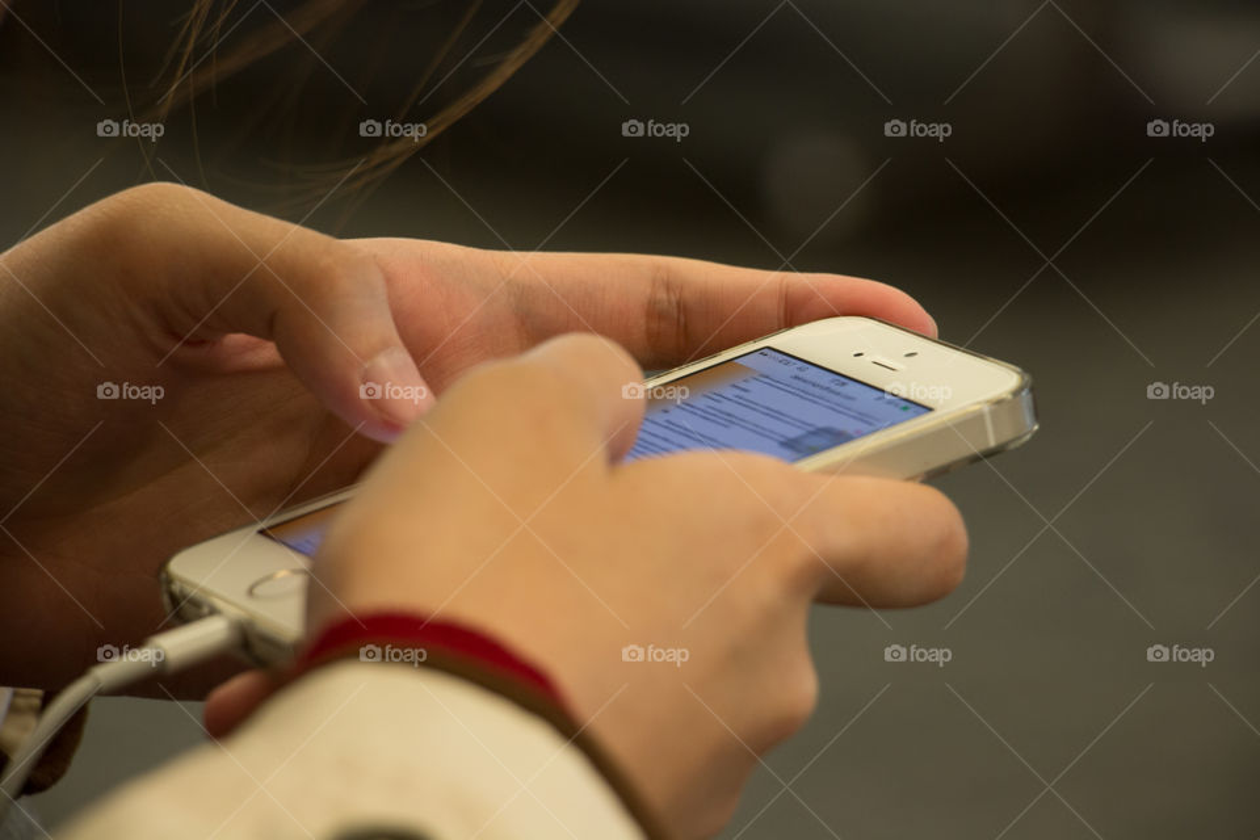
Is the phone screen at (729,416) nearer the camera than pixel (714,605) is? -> No.
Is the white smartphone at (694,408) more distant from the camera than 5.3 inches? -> Yes.
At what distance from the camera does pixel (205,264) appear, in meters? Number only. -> 0.250
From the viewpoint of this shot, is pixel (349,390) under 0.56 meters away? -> Yes.
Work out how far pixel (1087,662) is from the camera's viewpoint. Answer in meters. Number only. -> 0.340
